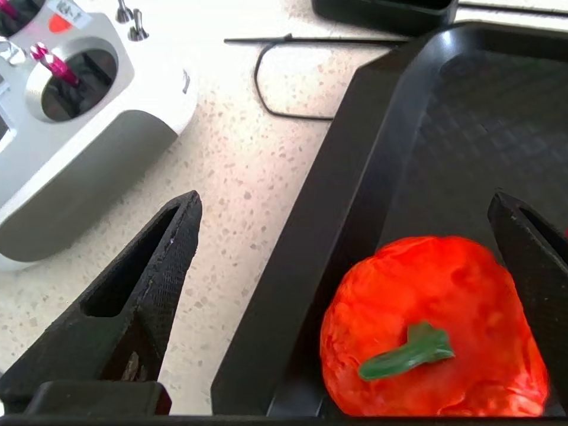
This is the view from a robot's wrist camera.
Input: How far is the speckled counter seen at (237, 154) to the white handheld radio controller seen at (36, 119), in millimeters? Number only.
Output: 115
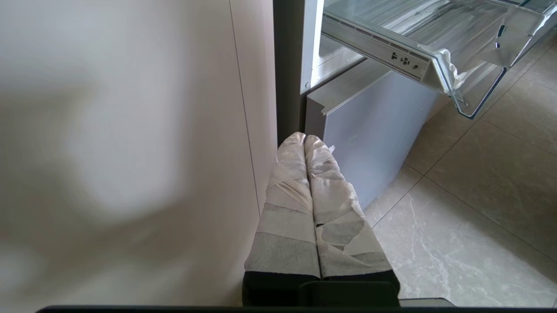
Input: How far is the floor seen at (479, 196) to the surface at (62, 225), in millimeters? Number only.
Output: 1519
